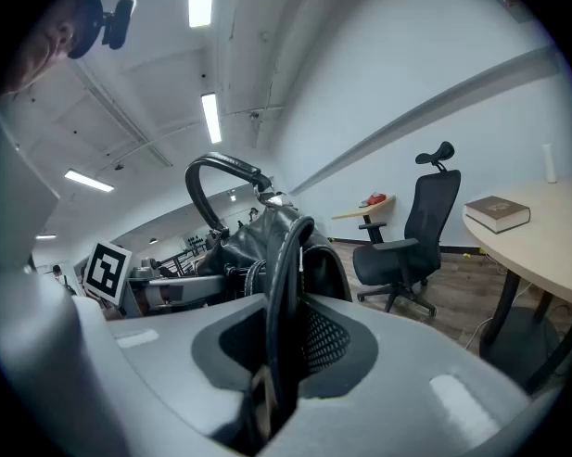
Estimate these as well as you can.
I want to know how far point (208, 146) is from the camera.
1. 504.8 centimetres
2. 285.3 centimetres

2.

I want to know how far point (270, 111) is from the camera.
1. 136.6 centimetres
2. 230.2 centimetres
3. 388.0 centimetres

2.

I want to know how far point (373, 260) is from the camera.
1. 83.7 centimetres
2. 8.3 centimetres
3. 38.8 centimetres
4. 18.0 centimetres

1.

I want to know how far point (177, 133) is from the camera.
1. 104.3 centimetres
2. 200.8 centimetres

2.

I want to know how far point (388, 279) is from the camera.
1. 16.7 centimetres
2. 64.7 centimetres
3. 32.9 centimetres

2.

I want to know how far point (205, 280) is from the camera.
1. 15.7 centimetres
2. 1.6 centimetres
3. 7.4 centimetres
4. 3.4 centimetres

1.

